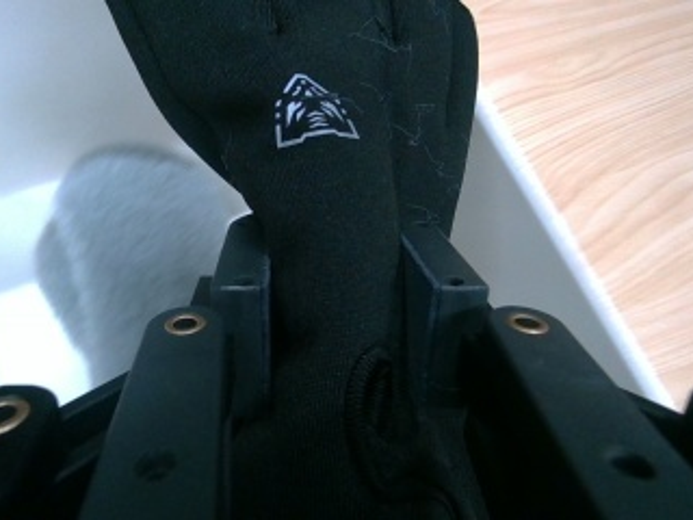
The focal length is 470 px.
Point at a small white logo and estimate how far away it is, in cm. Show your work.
Pixel: (310, 113)
Edges: (275, 112), (340, 104)
Apparent size = √((340 - 275)² + (112 - 104)²) = 65 px
Real size ≈ 1.3 cm
Depth = focal length × real size / apparent size = 470 × 1.3 / 65 = 9.4 cm
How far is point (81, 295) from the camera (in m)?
0.247
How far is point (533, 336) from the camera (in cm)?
7.3
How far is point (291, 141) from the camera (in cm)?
9.6
